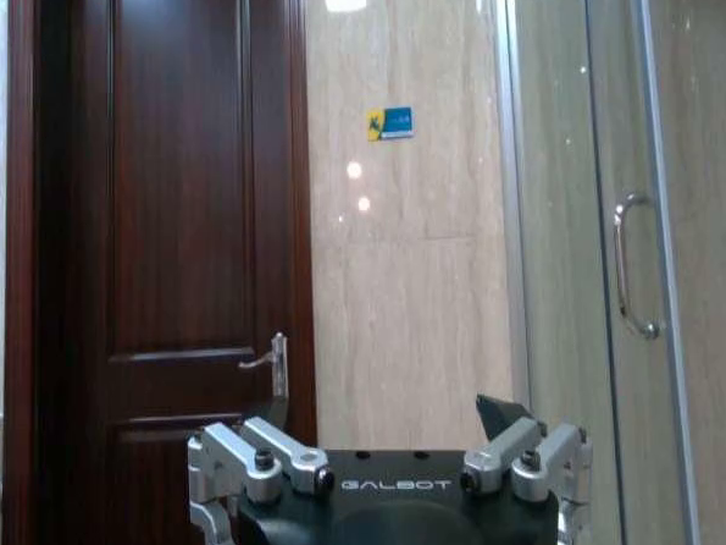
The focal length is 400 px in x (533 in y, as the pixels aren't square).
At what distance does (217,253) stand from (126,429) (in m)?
0.44

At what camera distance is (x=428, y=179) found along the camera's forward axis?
3.315 ft

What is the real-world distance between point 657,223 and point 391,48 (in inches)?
27.87

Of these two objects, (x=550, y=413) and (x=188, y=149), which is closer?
(x=550, y=413)

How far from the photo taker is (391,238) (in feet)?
3.29

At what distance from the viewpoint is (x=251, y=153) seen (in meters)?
1.12

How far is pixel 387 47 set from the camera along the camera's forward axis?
3.406 feet

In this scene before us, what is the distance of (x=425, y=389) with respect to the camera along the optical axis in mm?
973

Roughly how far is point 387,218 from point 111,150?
81.0cm

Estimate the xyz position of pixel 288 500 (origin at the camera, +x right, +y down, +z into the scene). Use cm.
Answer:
(-2.4, 5.5, 12.6)

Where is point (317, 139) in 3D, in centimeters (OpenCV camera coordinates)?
(-11.7, -25.7, 102.8)

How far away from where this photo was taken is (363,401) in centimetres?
97.7

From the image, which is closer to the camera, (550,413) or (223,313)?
(550,413)

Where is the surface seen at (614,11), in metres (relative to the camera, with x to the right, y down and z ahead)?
(0.376, -0.292, 0.592)

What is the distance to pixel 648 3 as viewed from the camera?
0.54m

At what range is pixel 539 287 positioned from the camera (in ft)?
3.10

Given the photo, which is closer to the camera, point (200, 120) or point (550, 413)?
point (550, 413)

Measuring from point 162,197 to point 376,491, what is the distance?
1170 millimetres

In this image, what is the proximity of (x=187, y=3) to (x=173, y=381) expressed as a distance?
0.82m

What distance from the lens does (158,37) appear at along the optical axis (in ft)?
3.79

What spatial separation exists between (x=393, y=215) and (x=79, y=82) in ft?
3.16
